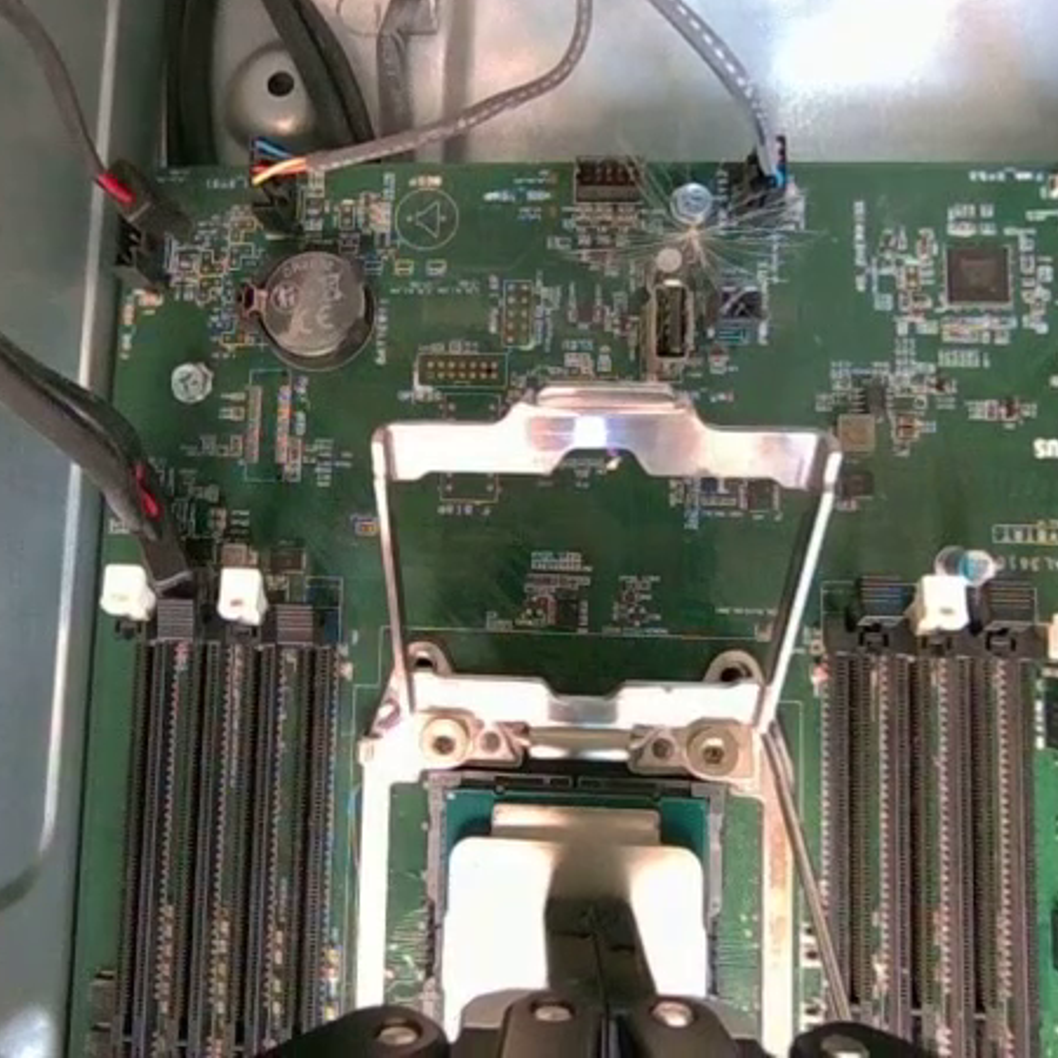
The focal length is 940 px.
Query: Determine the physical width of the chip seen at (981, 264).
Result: 1.1 cm
